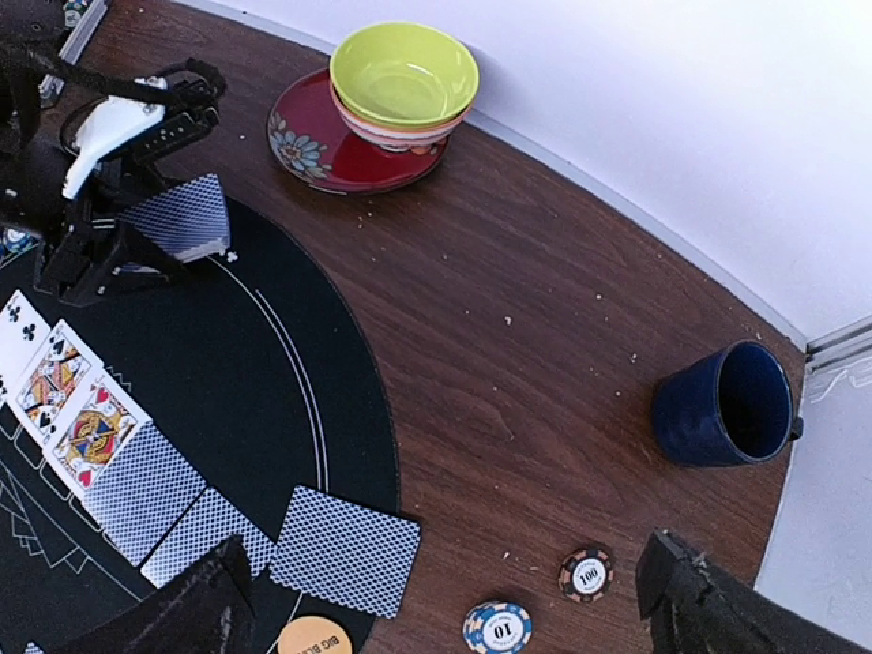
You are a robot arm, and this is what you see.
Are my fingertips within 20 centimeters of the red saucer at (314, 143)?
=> No
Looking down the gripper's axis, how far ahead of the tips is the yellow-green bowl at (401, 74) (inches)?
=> 13.5 inches
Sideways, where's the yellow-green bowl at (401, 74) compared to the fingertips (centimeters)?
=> Left 3.8 centimeters
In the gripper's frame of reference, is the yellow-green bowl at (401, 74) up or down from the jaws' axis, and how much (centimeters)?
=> Up 13.8 centimeters
